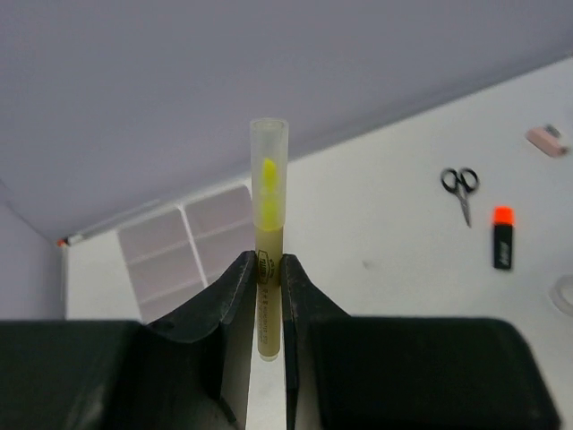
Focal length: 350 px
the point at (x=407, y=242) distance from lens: 54.9 cm
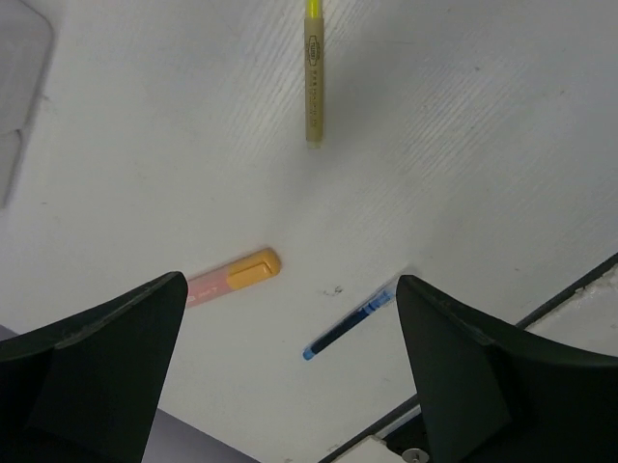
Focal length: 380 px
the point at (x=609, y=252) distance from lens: 28.0 cm
